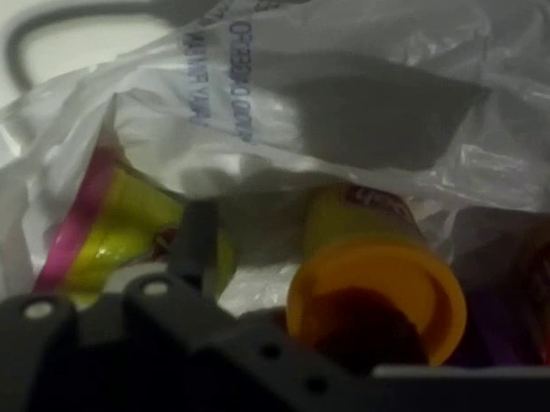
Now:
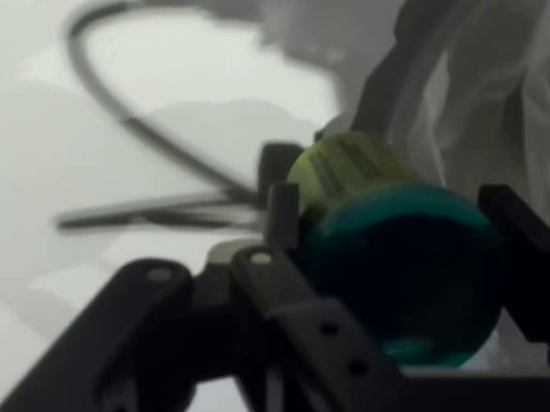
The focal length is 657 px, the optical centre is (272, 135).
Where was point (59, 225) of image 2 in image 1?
out of view
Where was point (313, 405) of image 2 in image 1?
on the gripper
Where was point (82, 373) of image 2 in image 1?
on the gripper
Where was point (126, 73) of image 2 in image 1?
out of view
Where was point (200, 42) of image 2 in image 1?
out of view
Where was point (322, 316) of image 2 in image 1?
on the gripper
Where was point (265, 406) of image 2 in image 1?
on the gripper
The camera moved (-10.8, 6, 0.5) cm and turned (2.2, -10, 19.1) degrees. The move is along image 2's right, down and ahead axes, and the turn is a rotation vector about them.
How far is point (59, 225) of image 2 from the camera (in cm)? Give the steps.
Match in image 1: out of view, so can't triangulate
Depth ~ 27.2 cm
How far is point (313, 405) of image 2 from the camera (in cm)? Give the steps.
Match in image 1: it moves with the camera, so can't triangulate
Depth ~ 8.7 cm
